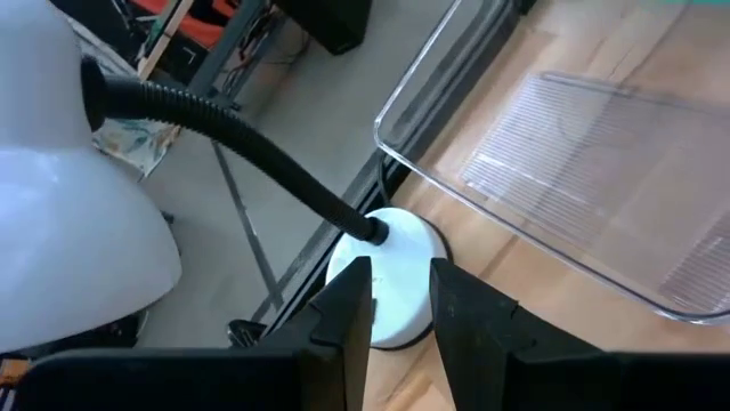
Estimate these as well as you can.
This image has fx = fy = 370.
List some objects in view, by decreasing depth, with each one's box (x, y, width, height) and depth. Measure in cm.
- clear plastic bin: [375, 0, 355, 323], 24.6 cm
- white desk lamp: [0, 0, 447, 353], 16.3 cm

